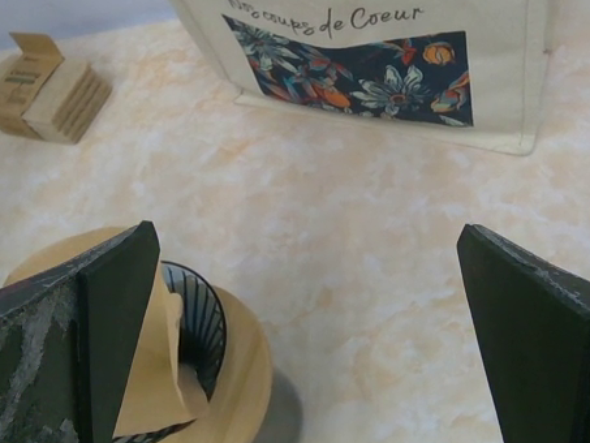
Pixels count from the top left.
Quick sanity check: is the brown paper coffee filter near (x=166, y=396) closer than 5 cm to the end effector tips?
no

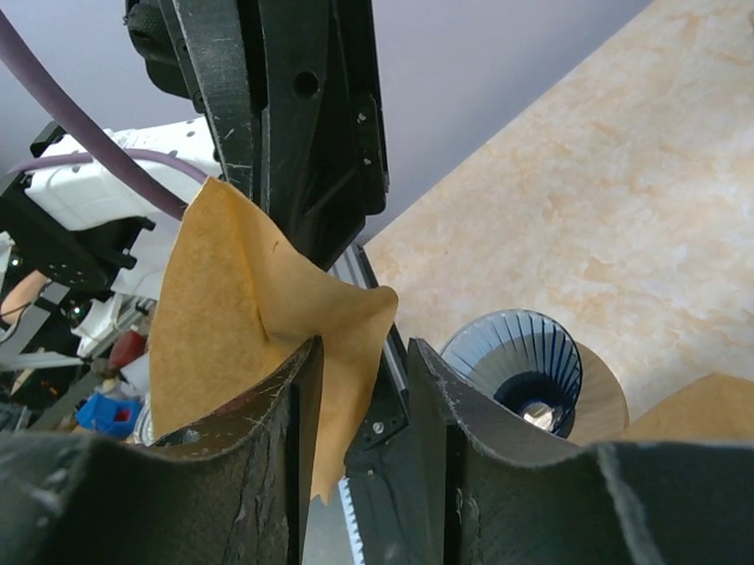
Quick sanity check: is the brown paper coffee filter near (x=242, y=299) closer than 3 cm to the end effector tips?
no

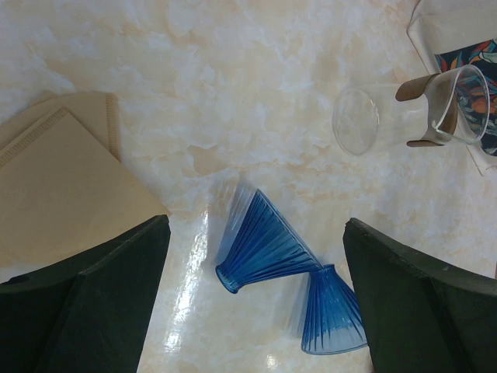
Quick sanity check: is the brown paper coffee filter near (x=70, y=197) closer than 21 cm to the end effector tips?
yes

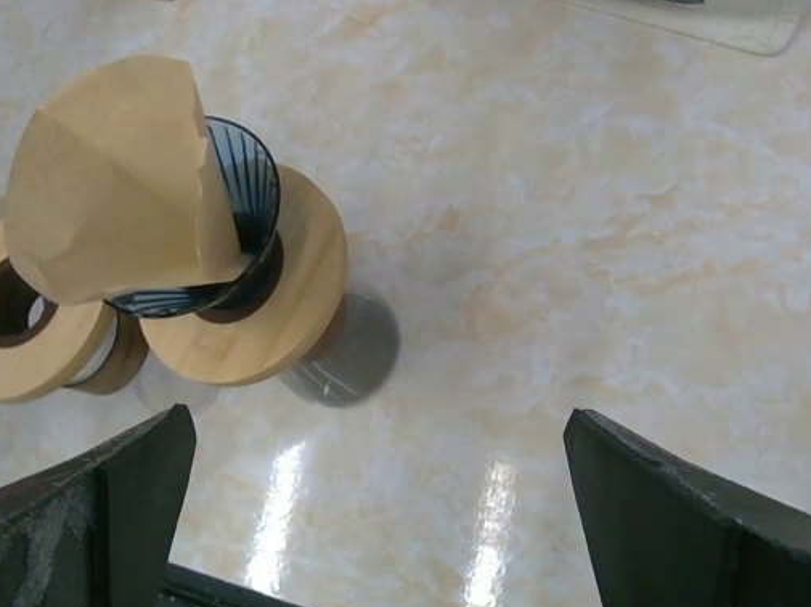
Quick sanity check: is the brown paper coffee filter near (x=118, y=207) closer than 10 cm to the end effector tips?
no

